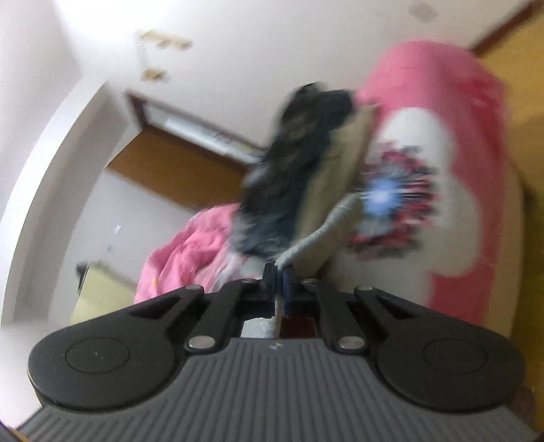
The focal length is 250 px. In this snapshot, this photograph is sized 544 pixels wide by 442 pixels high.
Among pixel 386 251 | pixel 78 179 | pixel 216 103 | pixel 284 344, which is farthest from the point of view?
pixel 78 179

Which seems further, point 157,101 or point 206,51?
point 157,101

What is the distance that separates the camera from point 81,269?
189.1cm

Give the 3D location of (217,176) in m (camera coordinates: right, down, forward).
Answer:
(-0.607, -0.413, 2.489)

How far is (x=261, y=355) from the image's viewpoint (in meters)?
0.056

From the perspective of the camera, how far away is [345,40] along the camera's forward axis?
0.863m

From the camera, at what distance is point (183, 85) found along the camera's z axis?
1459mm

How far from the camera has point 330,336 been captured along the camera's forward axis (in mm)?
63

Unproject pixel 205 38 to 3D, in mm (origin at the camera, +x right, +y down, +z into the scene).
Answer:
(-369, -913, 1025)

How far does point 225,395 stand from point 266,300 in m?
0.050

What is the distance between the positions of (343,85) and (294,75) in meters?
0.256

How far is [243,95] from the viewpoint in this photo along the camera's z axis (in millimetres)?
1418

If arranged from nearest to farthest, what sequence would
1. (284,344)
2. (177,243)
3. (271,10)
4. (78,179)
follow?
(284,344) → (271,10) → (177,243) → (78,179)

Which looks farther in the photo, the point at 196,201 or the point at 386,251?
the point at 196,201

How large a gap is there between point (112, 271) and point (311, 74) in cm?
254.5

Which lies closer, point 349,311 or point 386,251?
point 349,311

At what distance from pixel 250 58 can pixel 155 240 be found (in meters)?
1.981

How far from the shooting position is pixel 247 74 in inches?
48.66

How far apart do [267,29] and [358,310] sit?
1208 mm

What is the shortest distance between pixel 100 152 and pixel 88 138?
250 millimetres

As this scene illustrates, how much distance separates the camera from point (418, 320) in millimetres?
64

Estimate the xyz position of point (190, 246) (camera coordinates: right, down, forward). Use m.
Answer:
(-0.360, 0.121, 1.004)

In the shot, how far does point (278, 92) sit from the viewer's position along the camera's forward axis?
51.84 inches
